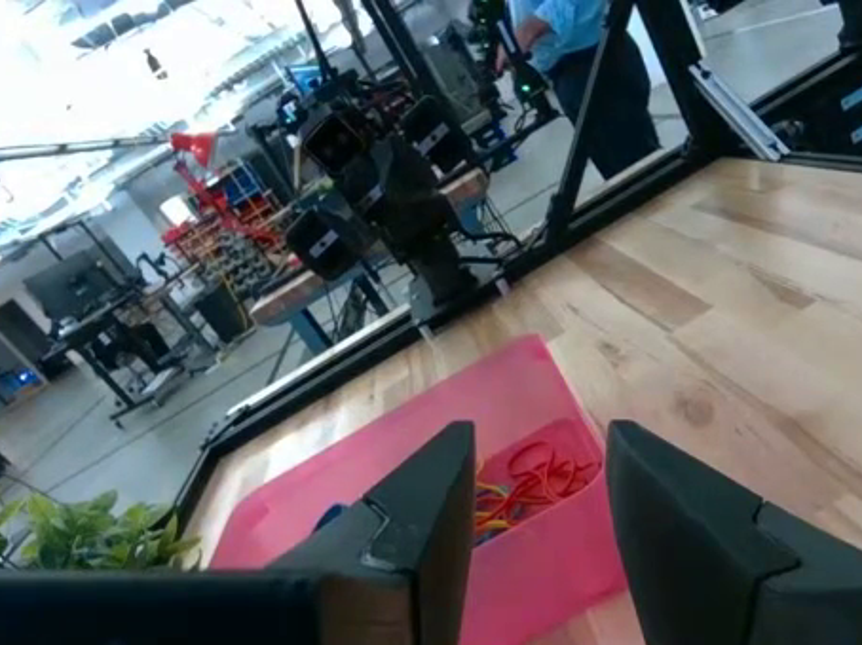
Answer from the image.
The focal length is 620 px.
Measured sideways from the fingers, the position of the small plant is 25.7 centimeters left.
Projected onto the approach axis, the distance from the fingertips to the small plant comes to 20.5 centimeters.
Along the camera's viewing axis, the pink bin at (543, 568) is 27.7 centimeters out.
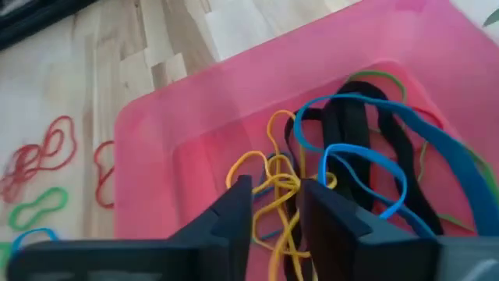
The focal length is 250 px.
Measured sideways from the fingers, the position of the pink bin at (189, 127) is 7.3 centimeters left.
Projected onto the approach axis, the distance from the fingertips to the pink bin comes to 13.9 centimeters.
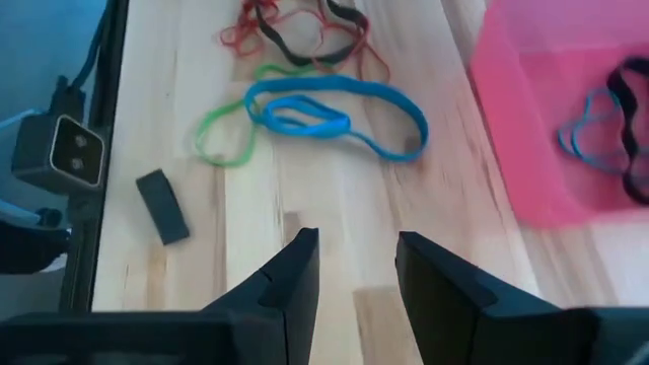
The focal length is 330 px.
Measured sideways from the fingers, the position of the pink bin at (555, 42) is 20.1 centimeters right.
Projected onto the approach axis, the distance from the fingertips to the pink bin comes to 23.9 centimeters.
